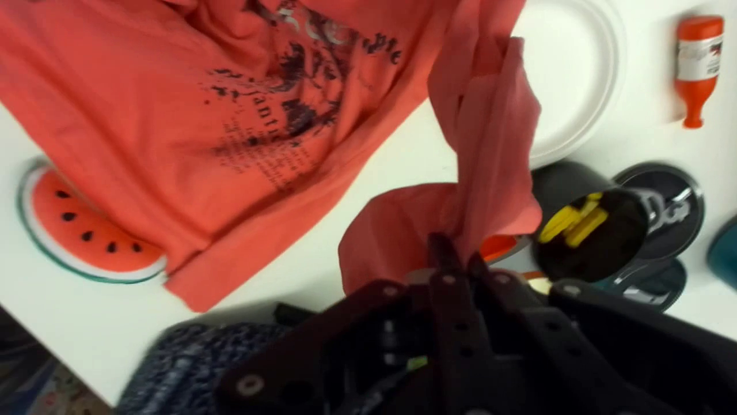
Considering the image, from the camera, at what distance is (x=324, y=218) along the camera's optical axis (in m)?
0.449

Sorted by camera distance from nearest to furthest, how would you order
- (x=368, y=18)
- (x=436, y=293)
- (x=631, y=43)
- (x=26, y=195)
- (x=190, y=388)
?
1. (x=436, y=293)
2. (x=368, y=18)
3. (x=26, y=195)
4. (x=631, y=43)
5. (x=190, y=388)

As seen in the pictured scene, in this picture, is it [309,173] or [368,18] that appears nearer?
[368,18]

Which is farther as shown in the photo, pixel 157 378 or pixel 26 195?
pixel 157 378

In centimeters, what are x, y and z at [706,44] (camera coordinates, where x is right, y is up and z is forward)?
(30.4, 14.8, 38.2)

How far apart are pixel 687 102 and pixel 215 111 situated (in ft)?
1.498

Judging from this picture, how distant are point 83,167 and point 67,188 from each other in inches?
0.89

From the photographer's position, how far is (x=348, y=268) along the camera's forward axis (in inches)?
7.65

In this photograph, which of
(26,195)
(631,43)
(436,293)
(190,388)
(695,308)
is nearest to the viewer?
(436,293)

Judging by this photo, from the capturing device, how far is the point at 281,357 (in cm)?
9.4

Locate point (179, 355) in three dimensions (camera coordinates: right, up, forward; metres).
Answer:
(-0.212, -0.163, 0.472)

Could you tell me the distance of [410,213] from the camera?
0.189 meters

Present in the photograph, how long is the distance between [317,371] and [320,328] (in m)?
0.014

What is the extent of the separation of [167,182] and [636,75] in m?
0.468

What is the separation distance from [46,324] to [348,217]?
34.7 cm

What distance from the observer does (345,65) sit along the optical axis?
368 mm

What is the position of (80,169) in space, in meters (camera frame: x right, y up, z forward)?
(-0.258, 0.035, 0.378)

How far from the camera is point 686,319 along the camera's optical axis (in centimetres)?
63.1

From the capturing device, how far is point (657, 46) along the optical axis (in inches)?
16.07

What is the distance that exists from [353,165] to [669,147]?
1.163 ft

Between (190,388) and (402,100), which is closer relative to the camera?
(402,100)

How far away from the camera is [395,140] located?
0.416m

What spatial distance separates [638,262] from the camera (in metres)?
0.503
